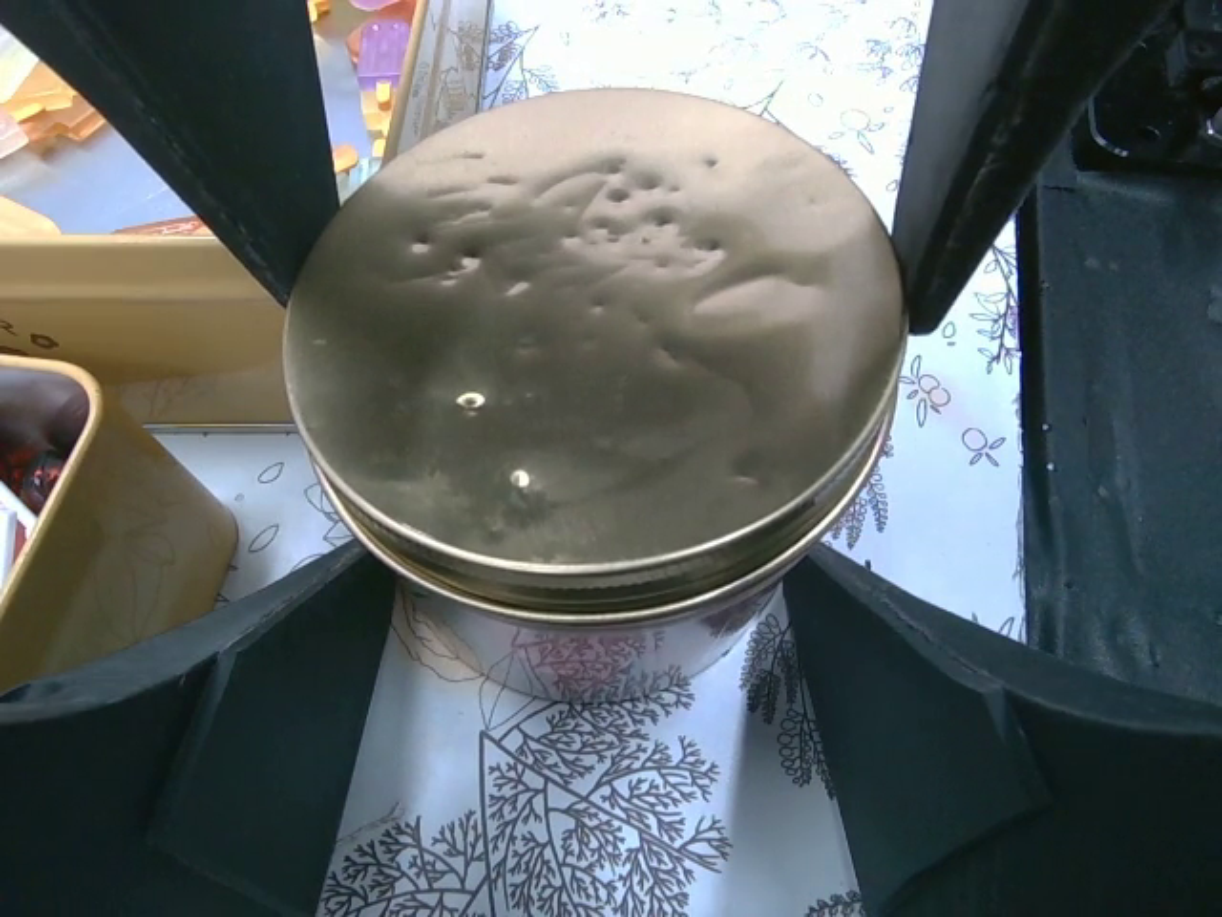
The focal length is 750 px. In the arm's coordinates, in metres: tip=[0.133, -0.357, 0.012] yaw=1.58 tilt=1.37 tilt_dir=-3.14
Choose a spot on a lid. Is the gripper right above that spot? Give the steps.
Lid: pixel (596, 333)
Going straight down, the gripper lands at: (589, 556)
Error right in the picture ≈ 0.001 m
Error up in the picture ≈ 0.003 m
Picture right, in the arm's axes = (cos(yaw), sin(yaw)) = (cos(1.58), sin(1.58)) = (-0.009, 1.000)
Picture up, in the arm's axes = (-sin(yaw), cos(yaw)) = (-1.000, -0.009)
Move = error right * picture right + error up * picture up = 0.001 * (-0.009, 1.000) + 0.003 * (-1.000, -0.009) = (-0.003, 0.001) m
Goal = tip + move = (0.133, -0.357) + (-0.003, 0.001) = (0.130, -0.356) m
Length of the move = sqrt((-0.003)^2 + 0.001^2) = 0.003 m
Lined up (within 0.02 m)? 0.003 < 0.02, so yes
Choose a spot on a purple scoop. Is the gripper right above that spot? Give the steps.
Purple scoop: pixel (384, 39)
Going straight down, the gripper lands at: (589, 556)
Error right in the picture ≈ -0.060 m
Error up in the picture ≈ 0.153 m
Picture right, in the arm's axes = (cos(yaw), sin(yaw)) = (cos(1.58), sin(1.58)) = (-0.009, 1.000)
Picture up, in the arm's axes = (-sin(yaw), cos(yaw)) = (-1.000, -0.009)
Move = error right * picture right + error up * picture up = -0.060 * (-0.009, 1.000) + 0.153 * (-1.000, -0.009) = (-0.152, -0.061) m
Goal = tip + move = (0.133, -0.357) + (-0.152, -0.061) = (-0.019, -0.418) m
Length of the move = sqrt((-0.152)^2 + (-0.061)^2) = 0.164 m
Lined up (within 0.02 m)? 0.164 >= 0.02, so no
